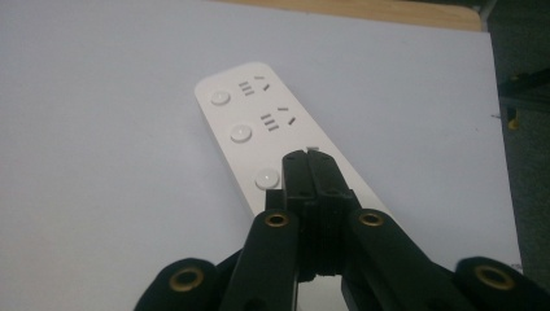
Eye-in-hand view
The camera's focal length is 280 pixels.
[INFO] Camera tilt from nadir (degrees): 36
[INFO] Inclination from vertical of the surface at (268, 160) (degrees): 87
